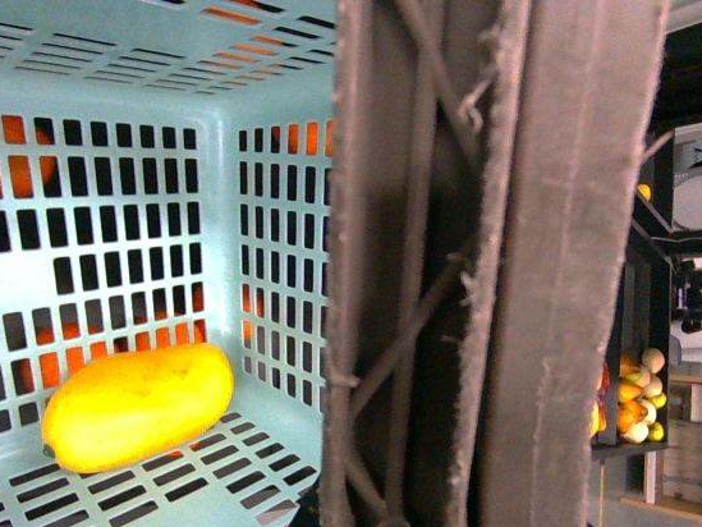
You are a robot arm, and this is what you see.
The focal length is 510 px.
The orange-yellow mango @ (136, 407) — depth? 25.7 cm.
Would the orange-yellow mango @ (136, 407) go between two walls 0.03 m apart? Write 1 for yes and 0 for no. 0
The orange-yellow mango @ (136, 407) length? 10.1 cm.
